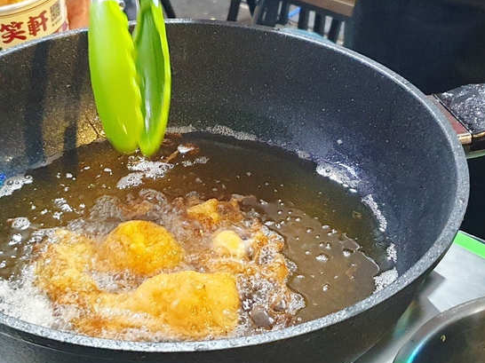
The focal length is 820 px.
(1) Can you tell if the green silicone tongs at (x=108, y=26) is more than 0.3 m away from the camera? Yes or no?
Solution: yes
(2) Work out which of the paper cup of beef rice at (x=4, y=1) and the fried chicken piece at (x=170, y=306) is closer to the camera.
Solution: the fried chicken piece
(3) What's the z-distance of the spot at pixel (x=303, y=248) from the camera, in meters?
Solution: 0.559 m
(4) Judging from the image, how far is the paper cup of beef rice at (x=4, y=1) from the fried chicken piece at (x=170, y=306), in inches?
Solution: 12.4 in
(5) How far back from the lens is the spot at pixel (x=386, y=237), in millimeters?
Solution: 566 mm
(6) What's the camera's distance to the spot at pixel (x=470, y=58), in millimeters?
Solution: 790 mm
